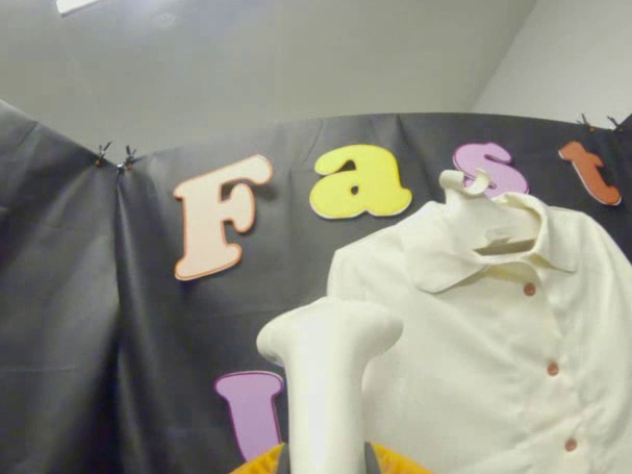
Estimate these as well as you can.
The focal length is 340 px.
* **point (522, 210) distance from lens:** 40 cm
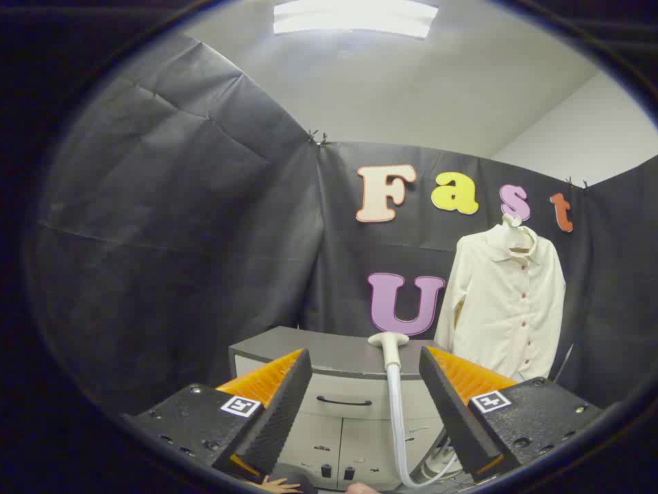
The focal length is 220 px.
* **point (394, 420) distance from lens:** 24 cm
